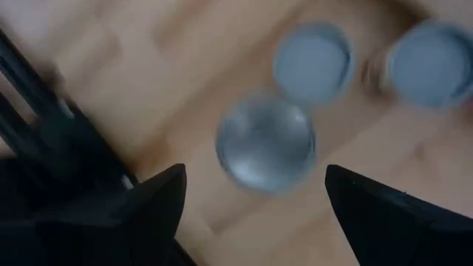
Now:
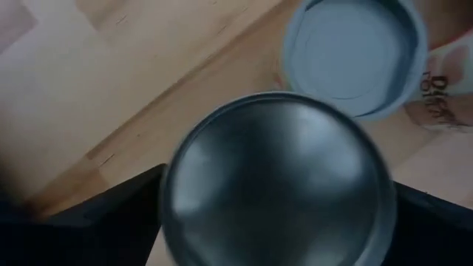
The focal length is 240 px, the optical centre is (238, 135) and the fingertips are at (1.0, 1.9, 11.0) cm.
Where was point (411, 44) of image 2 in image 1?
[347, 59]
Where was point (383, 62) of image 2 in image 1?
[332, 69]
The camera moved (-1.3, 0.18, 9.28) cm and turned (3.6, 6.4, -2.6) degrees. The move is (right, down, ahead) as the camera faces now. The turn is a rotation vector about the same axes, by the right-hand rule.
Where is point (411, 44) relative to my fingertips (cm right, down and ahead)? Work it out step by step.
Match in image 1: (347, 59)
Lens distortion: small
Corrected for the turn = (347, 59) rotated by (-3.6, -6.4, 2.6) degrees = (317, 82)
Shift in x = 317 − 411 = -94 px
Pixels from centre = 317 − 238 = 79 px
Depth = (focal length × move right − pixels from centre × move ahead) / shift = (240 × (-1.3) − 79 × 9.28) / (-94) = (-312 − 733.12) / (-94) = -1045.12 / (-94) = 11.1 cm
Right of the camera = (x − centre x) × depth / focal length = (411 − 238) × 11.1 / 240 = 8.0 cm
Down from the camera = (y − centre y) × depth / focal length = (44 − 135) × 11.1 / 240 = -4.2 cm
From the fingertips = (right, down, depth) − fingertips = (8.0, -4.2, 11.1) − (1.0, 1.9, 11.0) = (7.0, -6.1, 0.1) cm
Would the fingertips close on that exact spot? no
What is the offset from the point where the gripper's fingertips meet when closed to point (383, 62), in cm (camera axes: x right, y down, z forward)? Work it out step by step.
Match in image 1: (332, 69)
Lens distortion: small
Corrected for the turn = (332, 69) rotated by (-3.6, -6.4, 2.6) degrees = (304, 91)
Shift in x = 304 − 383 = -79 px
Pixels from centre = 304 − 238 = 66 px
Depth = (focal length × move right − pixels from centre × move ahead) / shift = (240 × (-1.3) − 66 × 9.28) / (-79) = (-312 − 612.48) / (-79) = -924.48 / (-79) = 11.7 cm
Right of the camera = (x − centre x) × depth / focal length = (383 − 238) × 11.7 / 240 = 7.1 cm
Down from the camera = (y − centre y) × depth / focal length = (62 − 135) × 11.7 / 240 = -3.6 cm
From the fingertips = (right, down, depth) − fingertips = (7.1, -3.6, 11.7) − (1.0, 1.9, 11.0) = (6.1, -5.5, 0.7) cm
Would the fingertips close on that exact spot? no
